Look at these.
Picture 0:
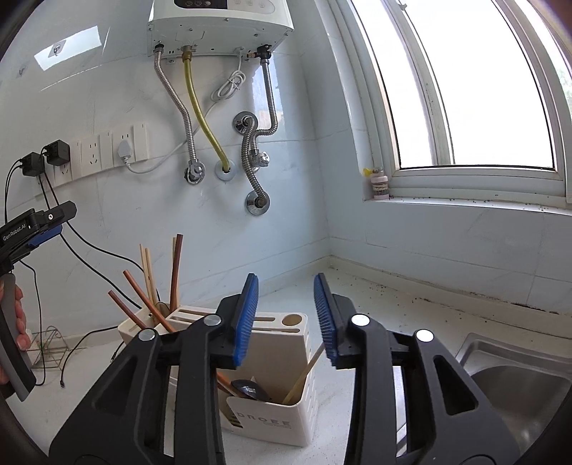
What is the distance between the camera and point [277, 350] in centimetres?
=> 17.4
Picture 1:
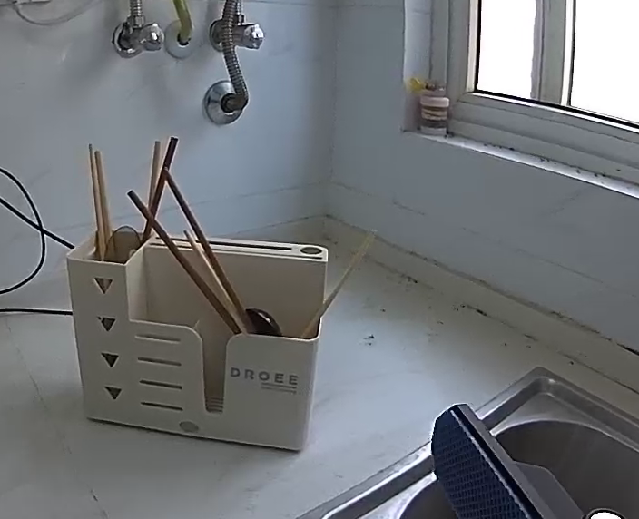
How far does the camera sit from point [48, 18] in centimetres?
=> 57.5
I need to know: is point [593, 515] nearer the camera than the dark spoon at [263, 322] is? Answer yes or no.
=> yes
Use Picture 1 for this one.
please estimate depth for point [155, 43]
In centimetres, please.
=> 62.0
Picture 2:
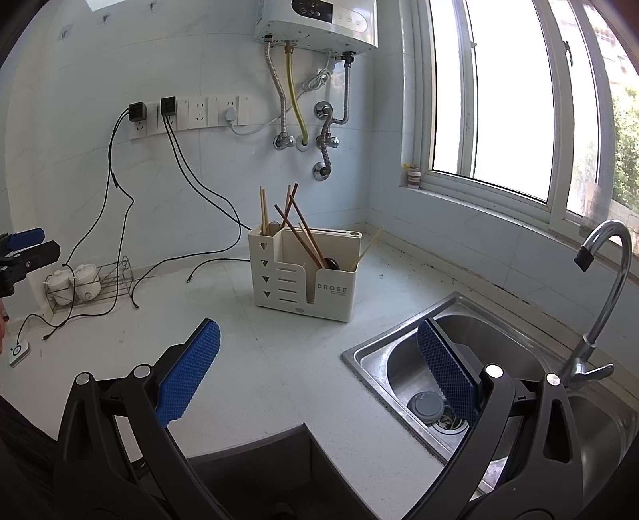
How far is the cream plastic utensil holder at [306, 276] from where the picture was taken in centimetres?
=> 48.3
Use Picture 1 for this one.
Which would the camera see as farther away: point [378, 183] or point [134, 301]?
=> point [378, 183]
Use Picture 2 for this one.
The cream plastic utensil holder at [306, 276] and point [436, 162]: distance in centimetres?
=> 61.6
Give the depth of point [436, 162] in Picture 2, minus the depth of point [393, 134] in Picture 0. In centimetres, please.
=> 25.1
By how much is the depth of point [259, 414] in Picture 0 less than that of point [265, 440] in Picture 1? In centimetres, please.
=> 32.8
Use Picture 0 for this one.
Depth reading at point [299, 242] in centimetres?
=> 63.0
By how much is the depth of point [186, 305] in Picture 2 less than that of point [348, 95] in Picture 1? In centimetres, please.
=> 38.2
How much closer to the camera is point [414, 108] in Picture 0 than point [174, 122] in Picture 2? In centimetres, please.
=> 7.8
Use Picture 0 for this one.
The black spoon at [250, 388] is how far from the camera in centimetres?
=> 14.6
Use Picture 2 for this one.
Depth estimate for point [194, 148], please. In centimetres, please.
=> 56.7
